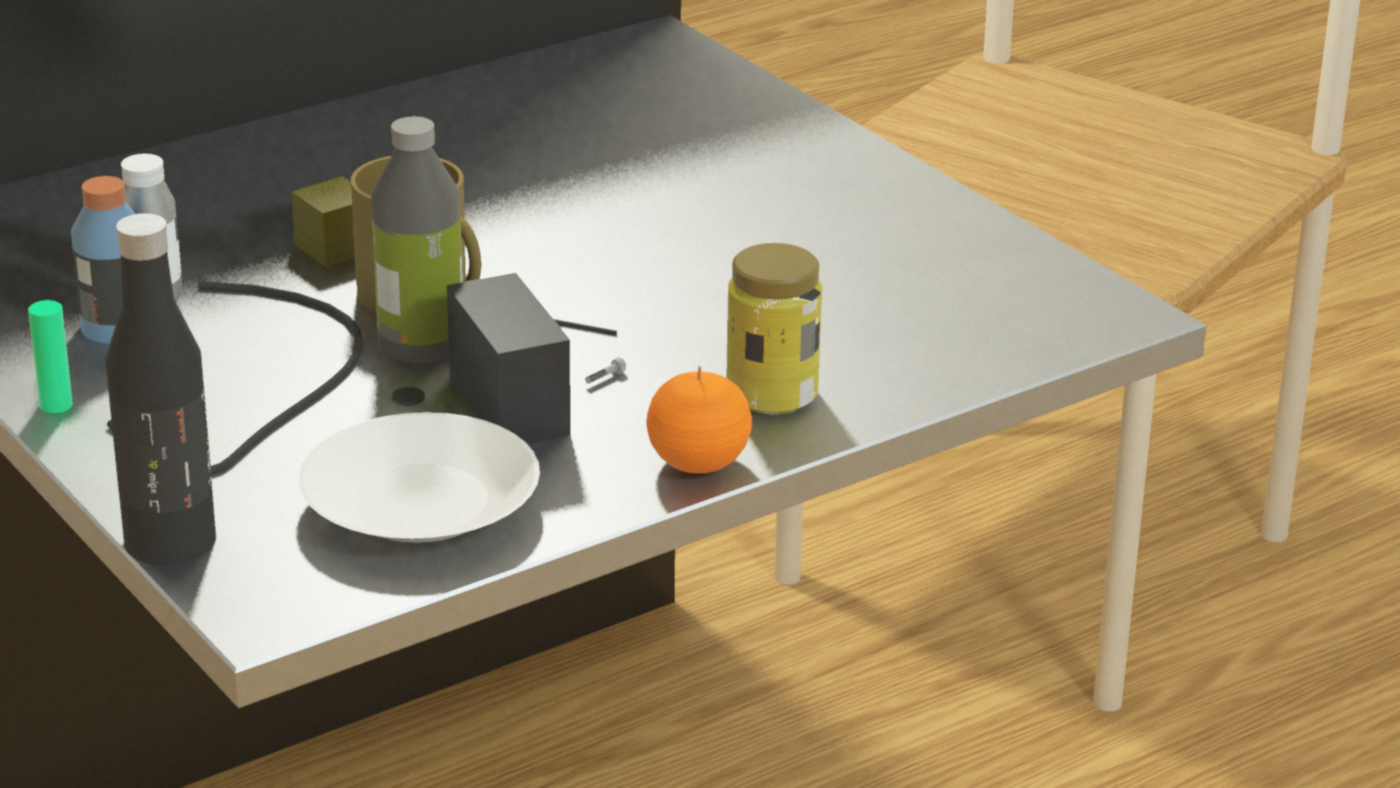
Camera distance of point (139,206)?
The depth is 215 cm.
Point (1206,570) is how far from the camera?
Looks like 309 cm.
Need depth of point (294,174) from the camera.
Approximately 239 cm.
which one closer to camera, point (854,514) or the bottle at pixel (158,408)?
The closer one is the bottle at pixel (158,408).
Quick one: point (1265,1) or the bolt at pixel (615,367), which is farther out from the camera?
Point (1265,1) is deeper.
